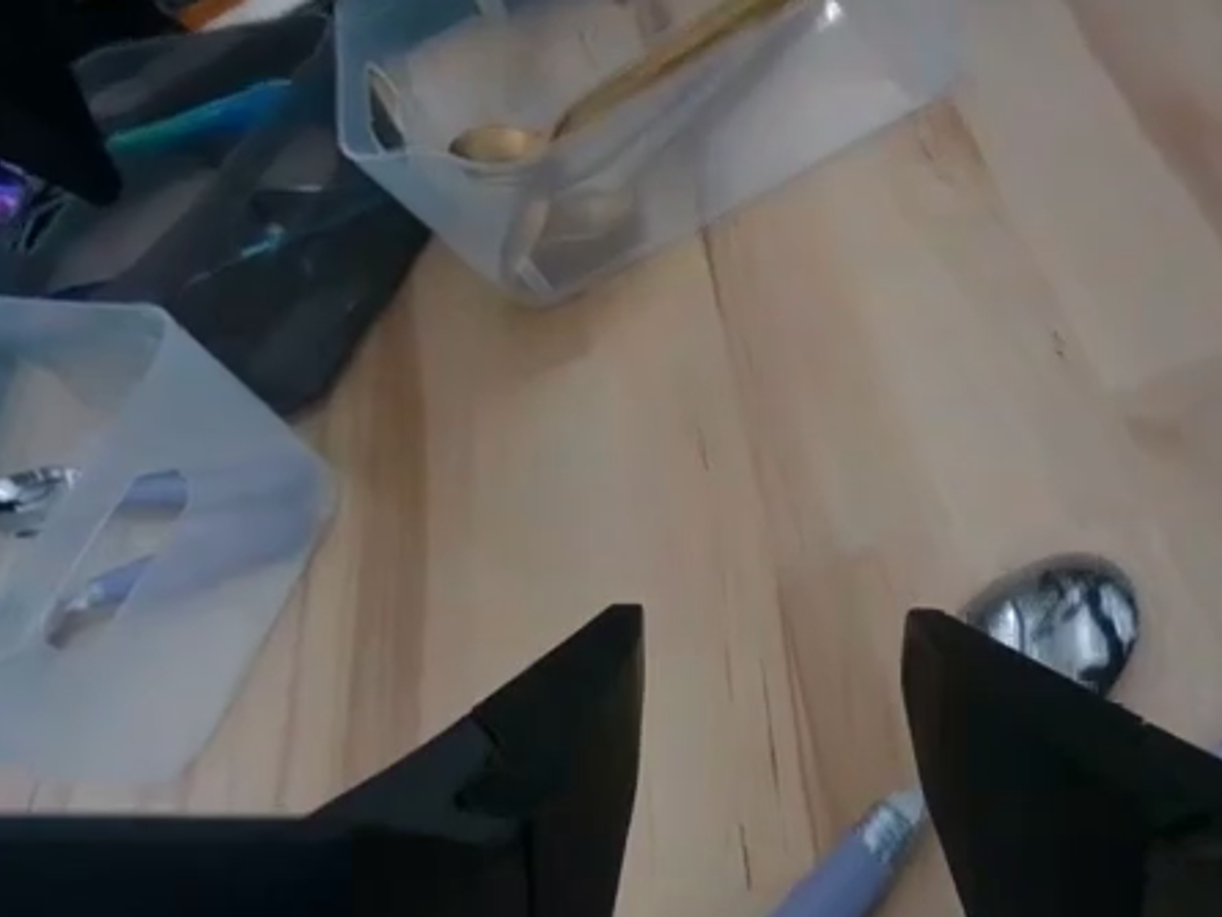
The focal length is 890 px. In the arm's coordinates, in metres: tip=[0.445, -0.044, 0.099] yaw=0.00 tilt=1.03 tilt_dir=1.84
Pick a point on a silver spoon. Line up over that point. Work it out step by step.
Silver spoon: pixel (1064, 619)
Spot straight below the gripper: (947, 848)
Offset right in the picture ≈ 0.033 m
Offset up in the picture ≈ 0.041 m
Picture right, in the arm's axes = (cos(yaw), sin(yaw)) = (cos(0.00), sin(0.00)) = (1.000, 0.000)
Picture up, in the arm's axes = (-sin(yaw), cos(yaw)) = (0.000, 1.000)
Move = offset right × picture right + offset up × picture up = 0.033 × (1.000, 0.000) + 0.041 × (0.000, 1.000) = (0.033, 0.041) m
New position = tip + move = (0.445, -0.044) + (0.033, 0.041) = (0.478, -0.003) m
Distance to move = √(0.033² + 0.041²) = 0.053 m
Already lined up (within 0.02 m)? 0.053 ≥ 0.02, so no
